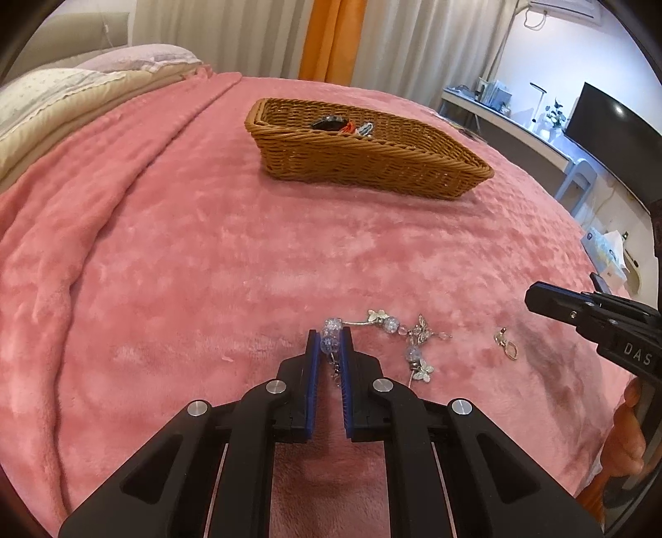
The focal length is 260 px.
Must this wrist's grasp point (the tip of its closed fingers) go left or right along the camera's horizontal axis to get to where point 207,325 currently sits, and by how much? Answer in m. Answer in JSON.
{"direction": "left", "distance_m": 0.065}

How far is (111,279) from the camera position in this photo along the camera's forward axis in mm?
121

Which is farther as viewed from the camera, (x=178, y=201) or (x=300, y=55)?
(x=300, y=55)

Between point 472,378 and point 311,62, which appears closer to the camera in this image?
point 472,378

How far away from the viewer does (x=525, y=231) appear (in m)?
0.291

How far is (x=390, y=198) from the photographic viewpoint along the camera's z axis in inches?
9.98

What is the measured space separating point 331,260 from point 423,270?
7.1 cm

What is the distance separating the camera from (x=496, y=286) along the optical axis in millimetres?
190

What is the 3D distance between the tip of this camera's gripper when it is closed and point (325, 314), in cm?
1.7

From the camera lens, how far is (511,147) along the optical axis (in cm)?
141.9

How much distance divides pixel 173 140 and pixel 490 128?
231.6cm

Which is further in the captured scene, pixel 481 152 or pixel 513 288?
pixel 481 152

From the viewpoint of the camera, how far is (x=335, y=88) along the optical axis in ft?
3.191

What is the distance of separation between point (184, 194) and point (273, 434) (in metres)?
0.212

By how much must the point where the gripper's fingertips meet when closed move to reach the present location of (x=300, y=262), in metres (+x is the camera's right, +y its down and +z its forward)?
(-0.020, -0.043, 0.037)

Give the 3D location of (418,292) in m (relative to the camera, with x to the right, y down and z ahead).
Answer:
(0.061, 0.012, 0.168)

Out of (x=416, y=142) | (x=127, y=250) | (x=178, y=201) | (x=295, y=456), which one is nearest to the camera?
(x=295, y=456)

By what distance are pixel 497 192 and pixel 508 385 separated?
37.8 cm

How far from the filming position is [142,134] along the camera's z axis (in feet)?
0.875

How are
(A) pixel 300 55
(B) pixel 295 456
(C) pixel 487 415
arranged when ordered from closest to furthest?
(B) pixel 295 456 < (C) pixel 487 415 < (A) pixel 300 55

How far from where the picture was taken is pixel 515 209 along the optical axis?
0.340 m

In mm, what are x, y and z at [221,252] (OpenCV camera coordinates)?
(-72, -14, 158)

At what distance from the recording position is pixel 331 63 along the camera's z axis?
1.442 meters

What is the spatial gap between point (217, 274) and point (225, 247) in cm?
2.4

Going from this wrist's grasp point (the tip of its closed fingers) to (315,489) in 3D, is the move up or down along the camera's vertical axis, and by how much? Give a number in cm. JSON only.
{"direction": "down", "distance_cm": 5.4}

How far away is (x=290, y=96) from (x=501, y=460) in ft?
2.694

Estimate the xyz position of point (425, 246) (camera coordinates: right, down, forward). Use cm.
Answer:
(8.1, -2.4, 20.6)
